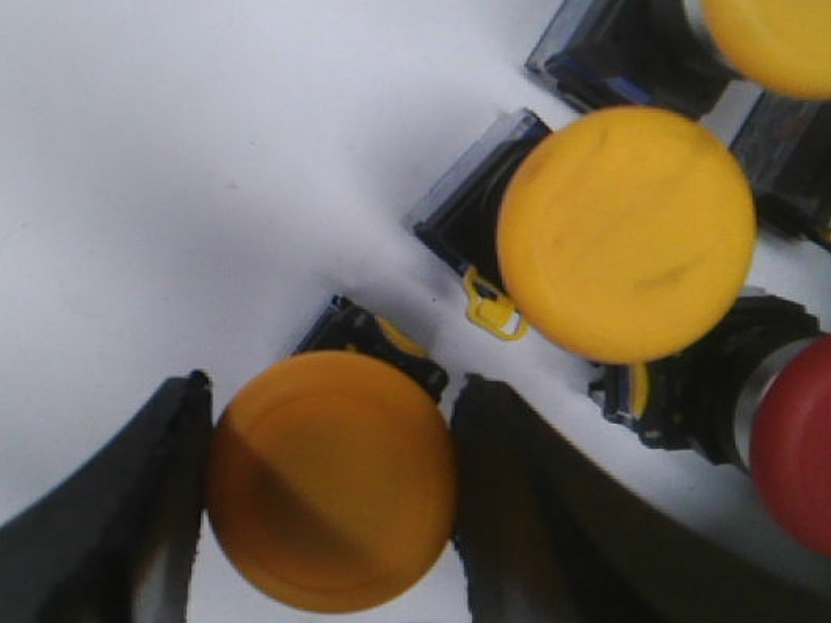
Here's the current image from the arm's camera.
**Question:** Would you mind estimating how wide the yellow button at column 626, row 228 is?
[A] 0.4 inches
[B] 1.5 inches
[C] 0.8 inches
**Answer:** [B]

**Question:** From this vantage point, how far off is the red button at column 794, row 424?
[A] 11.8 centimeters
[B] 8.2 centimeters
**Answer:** [A]

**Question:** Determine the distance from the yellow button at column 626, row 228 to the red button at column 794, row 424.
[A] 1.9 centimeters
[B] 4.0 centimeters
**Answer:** [B]

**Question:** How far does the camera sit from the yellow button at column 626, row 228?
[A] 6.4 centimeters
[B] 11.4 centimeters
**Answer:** [B]

